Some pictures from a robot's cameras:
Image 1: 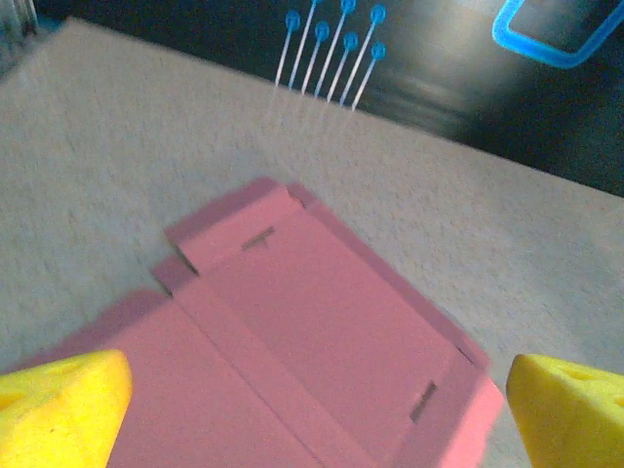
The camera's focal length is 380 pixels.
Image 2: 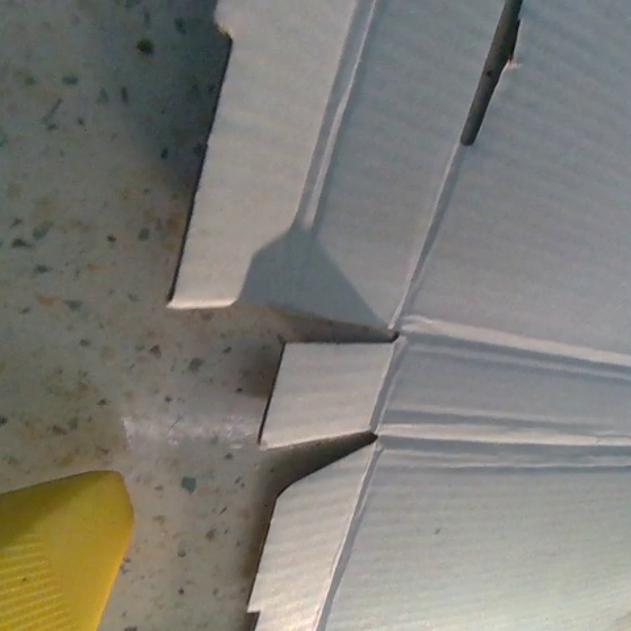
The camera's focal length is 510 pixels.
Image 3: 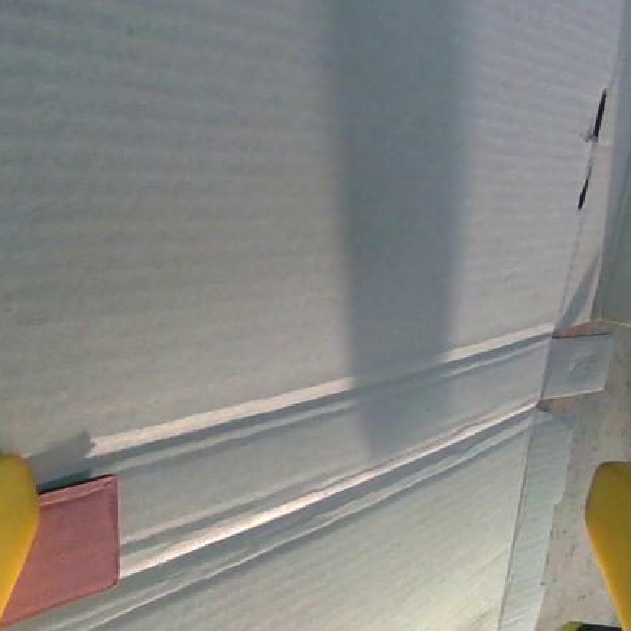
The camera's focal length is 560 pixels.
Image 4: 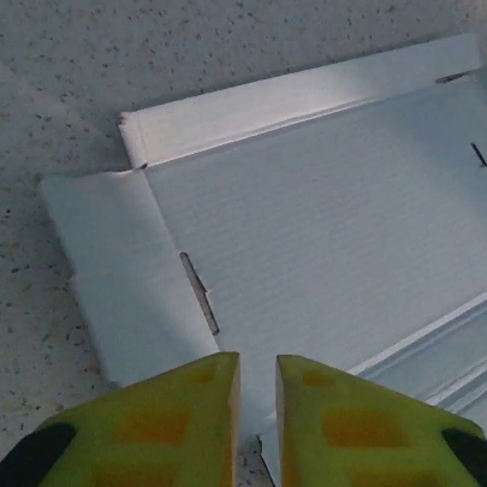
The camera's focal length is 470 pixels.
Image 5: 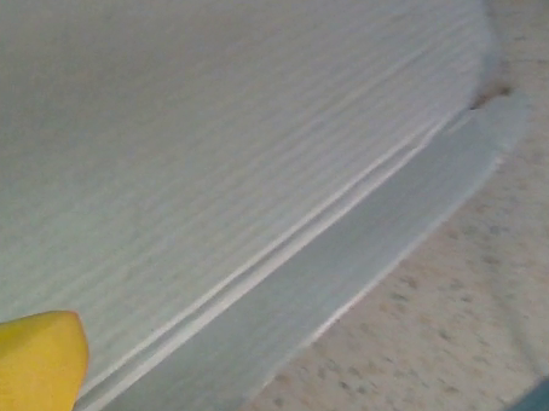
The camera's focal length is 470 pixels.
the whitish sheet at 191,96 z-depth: 0.14 m
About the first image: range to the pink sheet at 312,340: 0.31 m
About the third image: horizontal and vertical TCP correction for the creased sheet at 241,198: 0.01 m left / 0.04 m up
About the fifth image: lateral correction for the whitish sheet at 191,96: left
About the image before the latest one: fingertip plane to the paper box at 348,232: 0.14 m
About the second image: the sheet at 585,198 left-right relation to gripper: right
